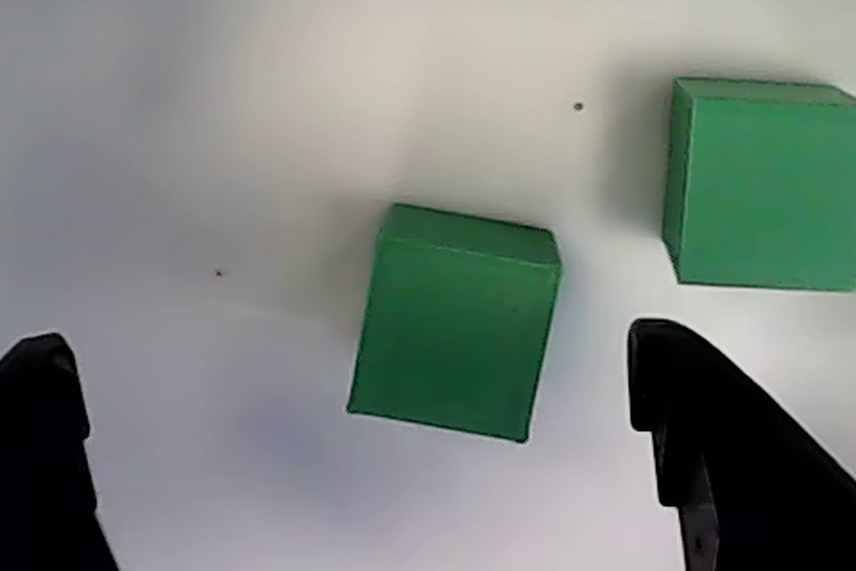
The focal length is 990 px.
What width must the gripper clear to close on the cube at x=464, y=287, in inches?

0.8 inches

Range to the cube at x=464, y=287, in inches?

4.3 inches

